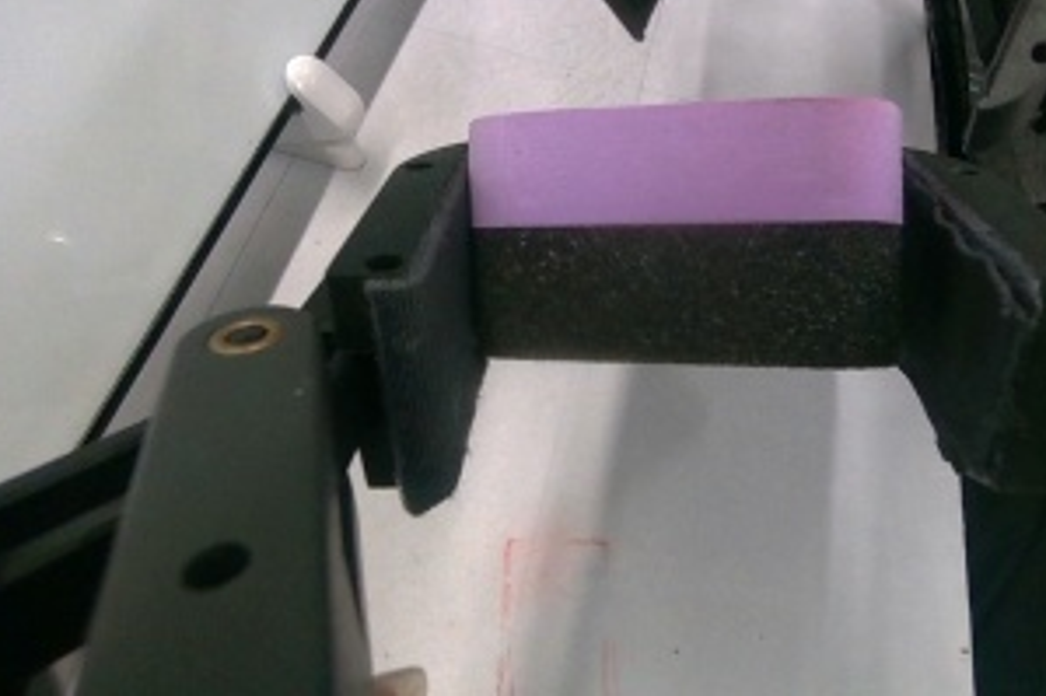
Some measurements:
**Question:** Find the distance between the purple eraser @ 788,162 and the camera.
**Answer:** approximately 9.4 centimeters

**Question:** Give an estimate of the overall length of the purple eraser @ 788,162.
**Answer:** approximately 5.5 centimeters

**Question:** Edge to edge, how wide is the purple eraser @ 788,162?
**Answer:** approximately 1.5 centimeters

